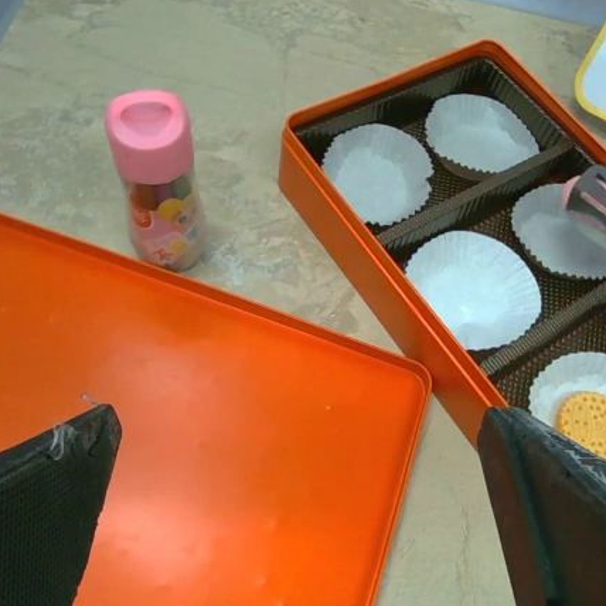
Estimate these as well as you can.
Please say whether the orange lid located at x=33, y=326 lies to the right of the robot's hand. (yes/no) no
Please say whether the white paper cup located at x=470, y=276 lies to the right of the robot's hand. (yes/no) yes
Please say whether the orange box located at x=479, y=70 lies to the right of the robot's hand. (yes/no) yes
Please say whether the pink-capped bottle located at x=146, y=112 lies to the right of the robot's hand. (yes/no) no
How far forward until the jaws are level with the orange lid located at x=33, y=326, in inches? 6.5 in
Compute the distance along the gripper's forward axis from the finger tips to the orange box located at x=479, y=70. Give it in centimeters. 38.8 cm
